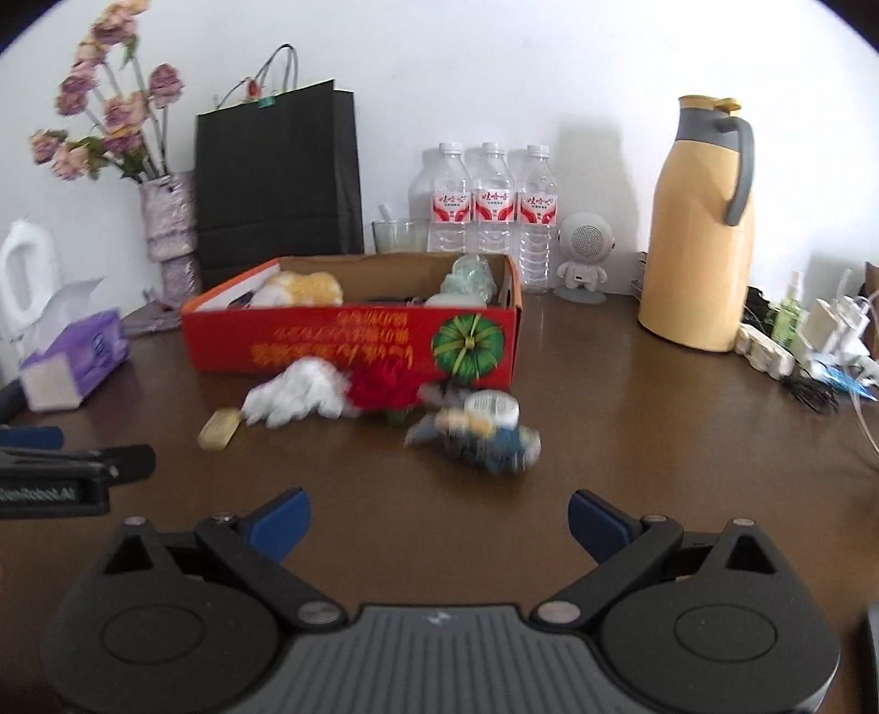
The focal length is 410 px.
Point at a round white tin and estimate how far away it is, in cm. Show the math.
Pixel: (491, 408)
Endpoints: (464, 399), (519, 414)
Size in the image = √((519 − 464)² + (414 − 399)²) = 57 px
Physical size ≈ 4.5 cm
Depth = focal length × physical size / size in the image = 410 × 4.5 / 57 = 32.4 cm
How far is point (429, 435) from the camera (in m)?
0.288
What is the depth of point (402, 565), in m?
0.198
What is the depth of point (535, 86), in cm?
48.4
